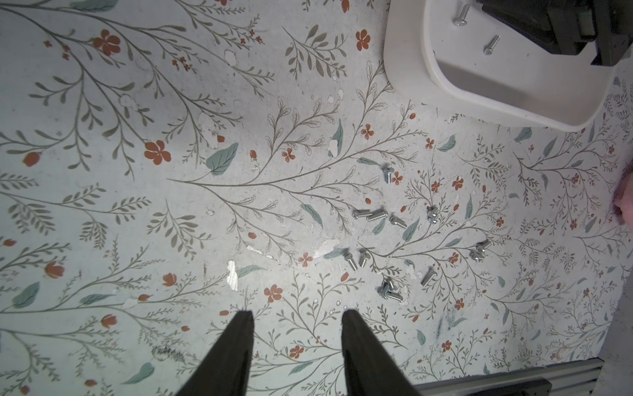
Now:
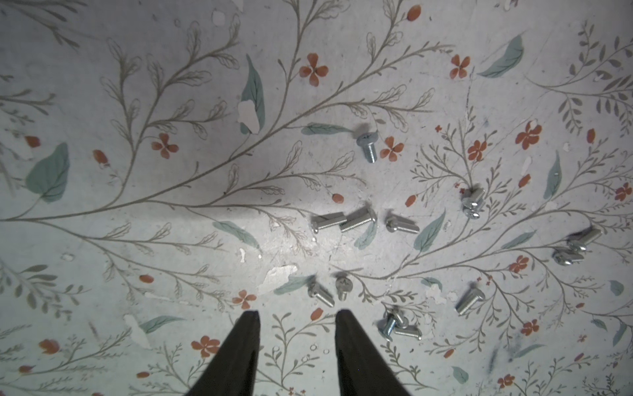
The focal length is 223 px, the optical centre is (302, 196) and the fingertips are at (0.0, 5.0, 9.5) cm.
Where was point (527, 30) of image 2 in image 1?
[457, 133]
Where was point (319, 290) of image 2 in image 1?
[350, 259]
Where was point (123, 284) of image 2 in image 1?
[237, 237]
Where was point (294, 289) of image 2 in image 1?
[335, 256]
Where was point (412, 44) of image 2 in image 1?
[411, 129]
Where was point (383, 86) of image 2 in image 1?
[396, 146]
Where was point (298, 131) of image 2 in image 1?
[355, 160]
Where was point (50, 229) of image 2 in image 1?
[207, 192]
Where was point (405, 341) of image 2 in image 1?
[392, 304]
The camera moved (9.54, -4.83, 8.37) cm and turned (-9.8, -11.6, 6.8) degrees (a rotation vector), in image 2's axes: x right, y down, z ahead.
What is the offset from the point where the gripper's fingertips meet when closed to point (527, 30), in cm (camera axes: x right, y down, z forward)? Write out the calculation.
Same point in image 1: (457, 133)
Lens distortion: small
Corrected for the turn = (457, 133) rotated by (9.8, 11.6, -6.8) degrees = (540, 45)
Parallax in y = 45 − 30 = 15 px
Pixels from centre = 45 − 196 = -151 px
Depth = (focal length × move down − pixels from centre × move ahead) ÷ parallax = (223 × (-4.83) − (-151) × 8.37) ÷ 15 = (-1077.09 − (-1263.87)) ÷ 15 = 186.78 ÷ 15 = 12.5 cm
Right of the camera ≈ 12.7 cm
Down from the camera ≈ -8.8 cm
Offset = (right, down, depth) − fingertips = (12.7, -8.8, 12.5) − (0.0, 5.0, 9.5) = (12.7, -13.8, 3.0) cm
Between the fingers? no
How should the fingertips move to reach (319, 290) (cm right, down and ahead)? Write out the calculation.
Same point in image 1: (350, 259)
Lens distortion: small
Corrected for the turn = (350, 259) rotated by (9.8, 11.6, -6.8) degrees = (403, 213)
Parallax in x = 403 − 319 = 84 px
Pixels from centre = 403 − 302 = 101 px
Depth = (focal length × move right − pixels from centre × move ahead) ÷ parallax = (223 × 9.54 − 101 × 8.37) ÷ 84 = (2127.42 − 845.37) ÷ 84 = 1282.05 ÷ 84 = 15.3 cm
Right of the camera ≈ 1.1 cm
Down from the camera ≈ 6.0 cm
Offset = (right, down, depth) − fingertips = (1.1, 6.0, 15.3) − (0.0, 5.0, 9.5) = (1.1, 1.0, 5.8) cm
Between the fingers? no
